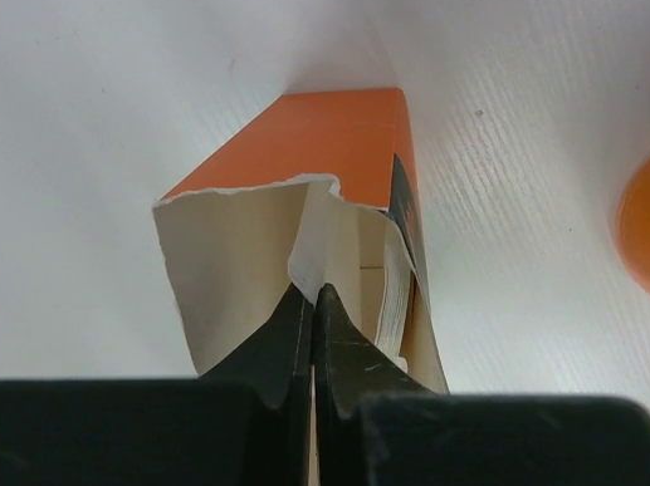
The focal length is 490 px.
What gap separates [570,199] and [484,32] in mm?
84

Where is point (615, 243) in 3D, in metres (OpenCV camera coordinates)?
(0.134, 0.000, 0.229)

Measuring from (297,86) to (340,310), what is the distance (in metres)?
0.137

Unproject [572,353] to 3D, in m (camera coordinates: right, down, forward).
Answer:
(0.130, 0.058, 0.262)

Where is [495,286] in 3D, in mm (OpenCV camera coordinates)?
(86, 22, 251)

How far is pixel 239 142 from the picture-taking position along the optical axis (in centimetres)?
15.0

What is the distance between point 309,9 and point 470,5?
65mm

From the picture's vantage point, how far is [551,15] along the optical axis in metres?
0.191

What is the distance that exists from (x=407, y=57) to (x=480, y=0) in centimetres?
3.5

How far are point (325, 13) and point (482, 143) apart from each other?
8.9 centimetres

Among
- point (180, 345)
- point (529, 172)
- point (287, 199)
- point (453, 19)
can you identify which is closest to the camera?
point (287, 199)

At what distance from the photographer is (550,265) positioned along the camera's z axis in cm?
24.1

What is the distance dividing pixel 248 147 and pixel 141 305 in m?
0.194

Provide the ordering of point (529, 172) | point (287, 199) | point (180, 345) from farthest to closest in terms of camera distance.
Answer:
point (180, 345)
point (529, 172)
point (287, 199)

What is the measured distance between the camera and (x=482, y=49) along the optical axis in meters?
0.201

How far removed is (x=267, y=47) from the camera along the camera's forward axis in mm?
215

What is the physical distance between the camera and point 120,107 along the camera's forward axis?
24.1cm

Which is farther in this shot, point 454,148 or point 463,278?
point 463,278

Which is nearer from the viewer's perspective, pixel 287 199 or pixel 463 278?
pixel 287 199

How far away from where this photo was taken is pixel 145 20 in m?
0.219

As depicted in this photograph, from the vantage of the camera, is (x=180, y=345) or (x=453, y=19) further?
(x=180, y=345)

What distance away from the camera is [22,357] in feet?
1.136

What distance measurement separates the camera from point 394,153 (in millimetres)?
134
